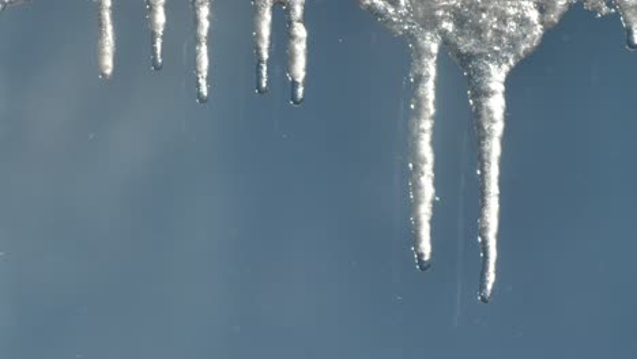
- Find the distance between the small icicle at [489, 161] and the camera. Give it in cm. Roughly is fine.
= 65
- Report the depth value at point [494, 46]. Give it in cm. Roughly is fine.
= 65
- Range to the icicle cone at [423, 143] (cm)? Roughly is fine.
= 65
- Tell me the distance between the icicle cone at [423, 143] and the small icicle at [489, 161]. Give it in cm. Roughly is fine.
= 3
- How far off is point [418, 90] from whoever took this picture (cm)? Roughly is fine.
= 65
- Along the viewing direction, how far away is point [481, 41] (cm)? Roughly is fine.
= 65
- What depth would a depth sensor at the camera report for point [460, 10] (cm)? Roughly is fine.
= 65
